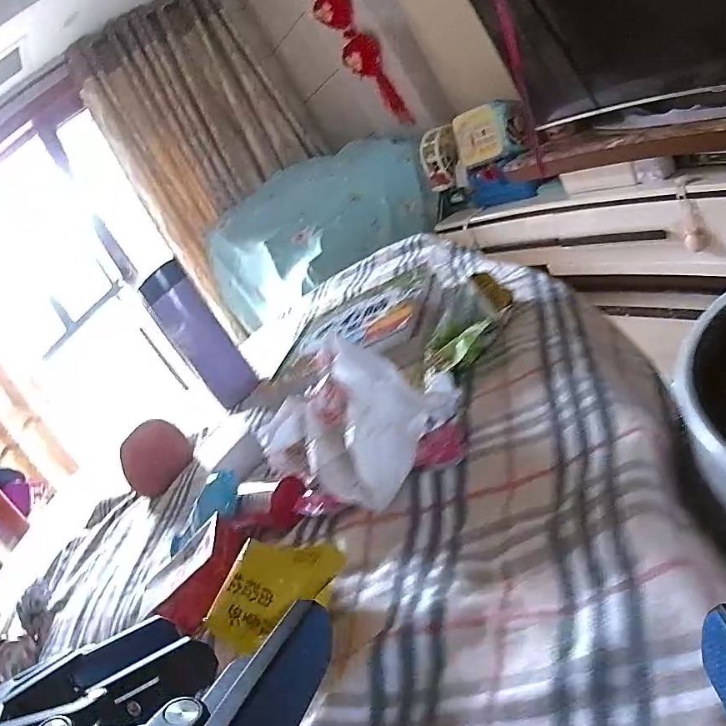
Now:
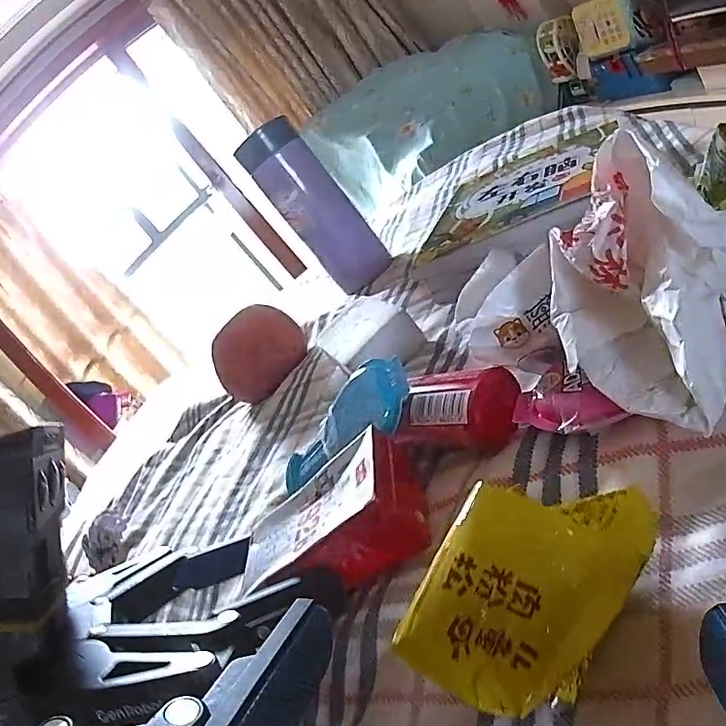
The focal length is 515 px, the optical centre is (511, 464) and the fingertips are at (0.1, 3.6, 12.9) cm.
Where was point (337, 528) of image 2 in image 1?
[189, 578]
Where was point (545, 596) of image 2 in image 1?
[275, 595]
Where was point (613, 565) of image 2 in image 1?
[313, 583]
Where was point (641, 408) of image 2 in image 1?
[346, 498]
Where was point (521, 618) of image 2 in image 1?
[263, 606]
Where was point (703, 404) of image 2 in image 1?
[376, 494]
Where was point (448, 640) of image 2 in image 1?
[227, 619]
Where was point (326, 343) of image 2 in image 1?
[200, 455]
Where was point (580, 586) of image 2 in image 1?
[296, 592]
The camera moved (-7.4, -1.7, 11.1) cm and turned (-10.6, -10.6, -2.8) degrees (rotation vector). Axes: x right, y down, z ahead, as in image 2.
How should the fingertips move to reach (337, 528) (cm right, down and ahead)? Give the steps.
Match in image 1: (189, 578)
Lens distortion: too large to triangulate
Estimated depth ≈ 17.4 cm
Right of the camera ≈ -6.2 cm
Down from the camera ≈ 2.3 cm
From the fingertips = (right, down, depth) - fingertips = (-6.2, 2.3, 17.4) - (0.1, 3.6, 12.9) = (-6.3, -1.3, 4.5) cm
Would the fingertips close on that exact spot? no
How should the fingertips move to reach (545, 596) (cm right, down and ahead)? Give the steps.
Match in image 1: (275, 595)
Lens distortion: too large to triangulate
Estimated depth ≈ 11.7 cm
Right of the camera = (x - centre x) * depth / focal length = (545 - 511) * 11.7 / 515 = 0.8 cm
Down from the camera = (y - centre y) * depth / focal length = (596 - 464) * 11.7 / 515 = 3.0 cm
From the fingertips = (right, down, depth) - fingertips = (0.8, 3.0, 11.7) - (0.1, 3.6, 12.9) = (0.7, -0.6, -1.2) cm
Would the fingertips close on that exact spot? yes
